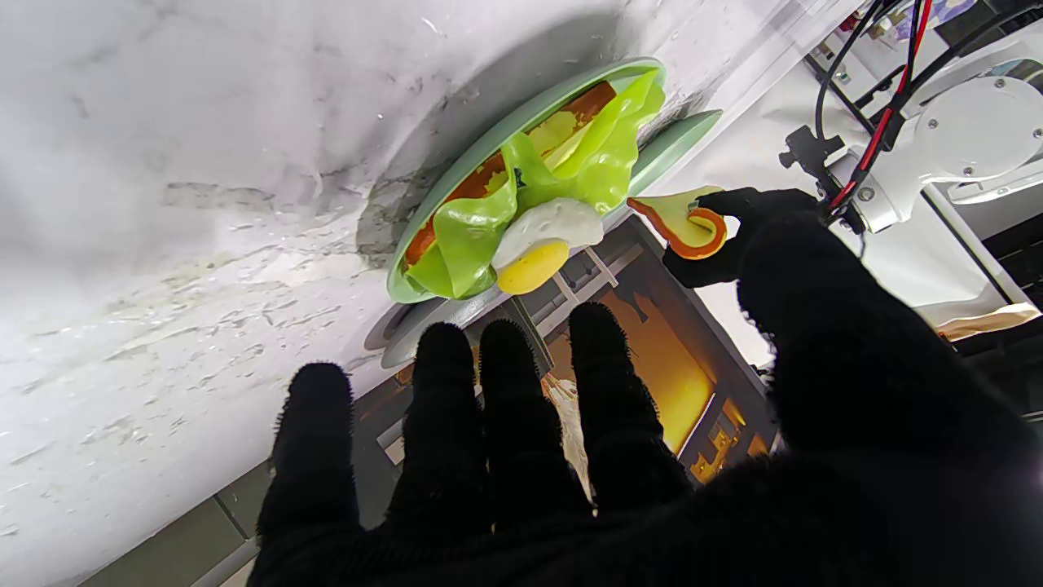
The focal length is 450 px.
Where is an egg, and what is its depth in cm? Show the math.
Pixel: (559, 227)
Edge pixels: (497, 274), (591, 205)
Size in the image = √((591 − 497)² + (274 − 205)²) = 117 px
True size ≈ 6.1 cm
Distance = focal length × true size / size in the image = 450 × 6.1 / 117 = 23.5 cm
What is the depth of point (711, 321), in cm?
131.5
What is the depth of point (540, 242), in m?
0.22
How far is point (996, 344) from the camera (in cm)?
278.9
